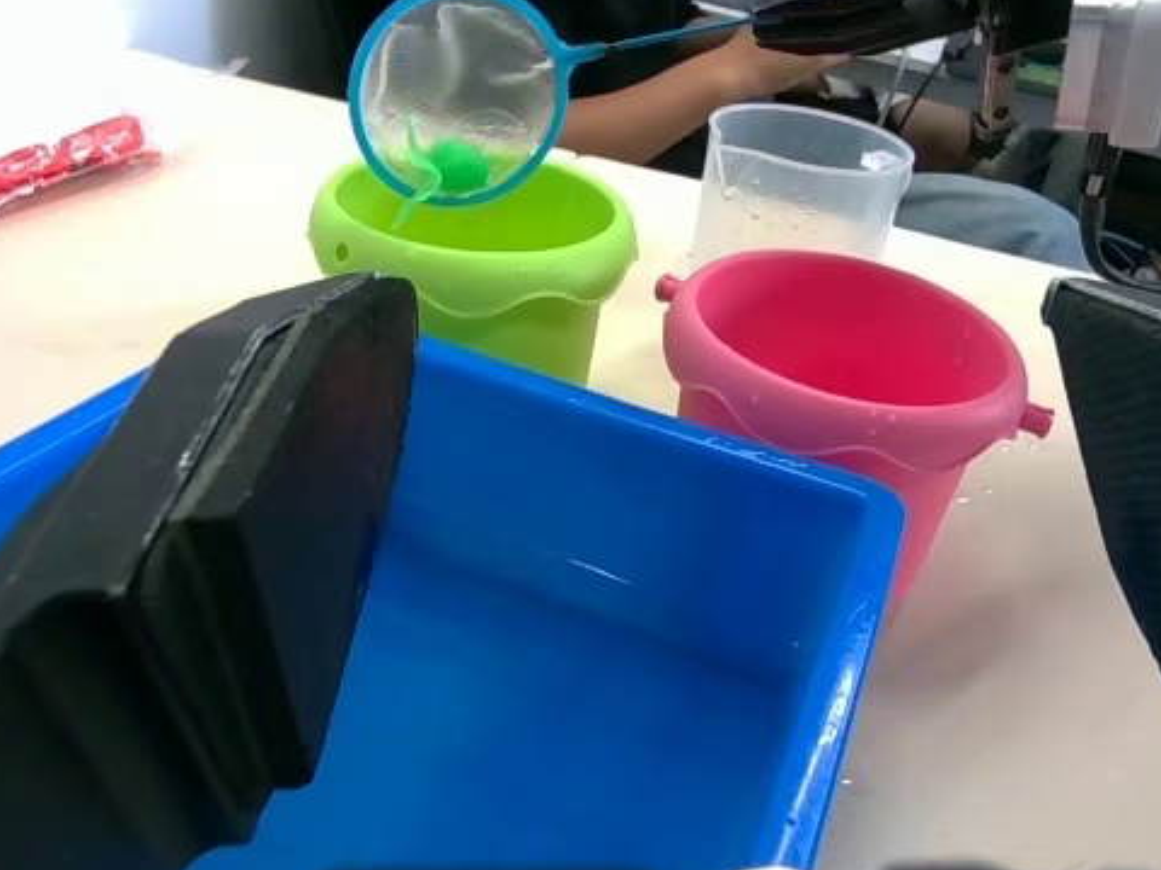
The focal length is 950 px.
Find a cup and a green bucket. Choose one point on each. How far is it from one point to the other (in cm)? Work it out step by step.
Cup: pixel (796, 177), depth ≈ 35.6 cm
Green bucket: pixel (513, 274), depth ≈ 28.7 cm
Gap in the image plane ≈ 10.3 cm
Depth gap = 35.6 - 28.7 = 6.9 cm
Total distance = √(gap in the image plane² + depth gap²) = √(10.3² + 6.9²) = 12.4 cm
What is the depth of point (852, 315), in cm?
32.2
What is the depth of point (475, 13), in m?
0.308
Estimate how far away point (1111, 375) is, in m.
0.087
